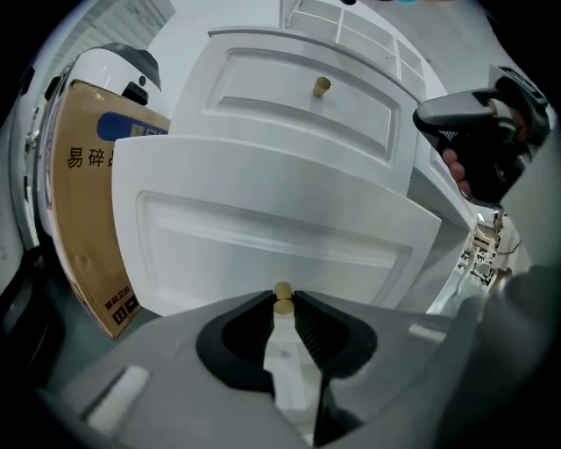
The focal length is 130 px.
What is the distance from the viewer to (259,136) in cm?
13.2

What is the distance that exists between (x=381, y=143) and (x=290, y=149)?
0.437 ft

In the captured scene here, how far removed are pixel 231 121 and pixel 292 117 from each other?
7.1 centimetres

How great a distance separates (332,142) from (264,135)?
3.22 inches

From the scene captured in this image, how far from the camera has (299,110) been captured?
0.418ft

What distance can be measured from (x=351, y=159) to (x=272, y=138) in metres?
0.102

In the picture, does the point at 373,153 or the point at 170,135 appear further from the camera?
the point at 373,153

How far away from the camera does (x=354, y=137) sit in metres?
0.140

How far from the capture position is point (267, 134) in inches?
5.23

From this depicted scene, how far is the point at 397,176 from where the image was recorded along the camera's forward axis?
158 mm

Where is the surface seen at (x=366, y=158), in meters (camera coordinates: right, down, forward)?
(0.113, -0.087, 0.147)

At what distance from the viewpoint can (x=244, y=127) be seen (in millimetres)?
128

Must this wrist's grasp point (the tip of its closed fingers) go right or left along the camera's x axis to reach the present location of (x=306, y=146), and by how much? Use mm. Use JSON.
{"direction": "right", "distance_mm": 21}

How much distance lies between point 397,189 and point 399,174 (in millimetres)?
23

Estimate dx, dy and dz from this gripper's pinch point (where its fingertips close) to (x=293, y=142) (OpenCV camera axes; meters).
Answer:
(0.005, -0.147, 0.027)

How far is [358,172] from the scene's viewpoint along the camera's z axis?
0.152 metres

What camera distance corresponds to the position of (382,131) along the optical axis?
13.6 cm

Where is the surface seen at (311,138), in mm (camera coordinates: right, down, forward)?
(35, -101, 137)

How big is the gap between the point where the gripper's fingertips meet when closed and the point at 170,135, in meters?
0.224

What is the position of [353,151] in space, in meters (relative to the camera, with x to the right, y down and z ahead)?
(0.092, -0.093, 0.144)

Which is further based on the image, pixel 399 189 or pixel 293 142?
pixel 399 189

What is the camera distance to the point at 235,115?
0.123 m

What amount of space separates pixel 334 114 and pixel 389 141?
0.093m
